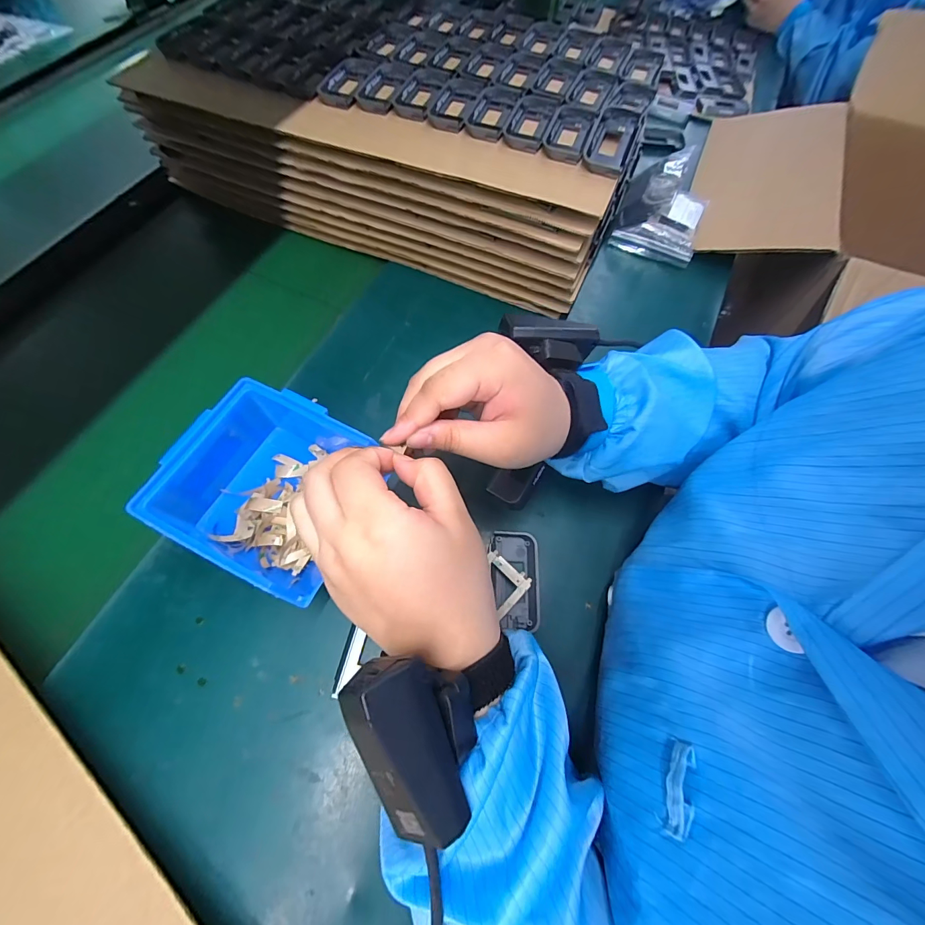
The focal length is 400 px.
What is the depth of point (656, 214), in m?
0.439
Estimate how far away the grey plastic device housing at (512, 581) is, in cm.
31.1
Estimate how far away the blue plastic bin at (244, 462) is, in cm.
30.3
